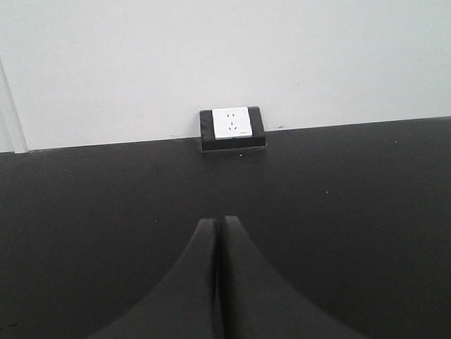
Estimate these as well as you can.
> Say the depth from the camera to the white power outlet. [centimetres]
80.7
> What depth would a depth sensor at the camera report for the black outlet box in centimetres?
78.5
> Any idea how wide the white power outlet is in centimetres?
8.6
